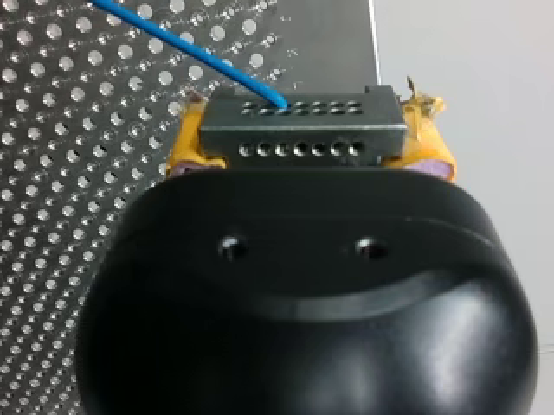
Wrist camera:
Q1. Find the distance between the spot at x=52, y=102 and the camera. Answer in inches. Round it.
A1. Roughly 14 in

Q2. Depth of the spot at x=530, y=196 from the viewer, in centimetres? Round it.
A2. Roughly 37 cm

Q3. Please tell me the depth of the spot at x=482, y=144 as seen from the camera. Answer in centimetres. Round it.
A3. Roughly 36 cm

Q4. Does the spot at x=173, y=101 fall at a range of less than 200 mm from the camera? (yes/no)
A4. No

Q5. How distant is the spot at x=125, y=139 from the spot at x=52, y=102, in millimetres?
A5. Roughly 53 mm

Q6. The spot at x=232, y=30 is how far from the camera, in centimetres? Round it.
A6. Roughly 32 cm

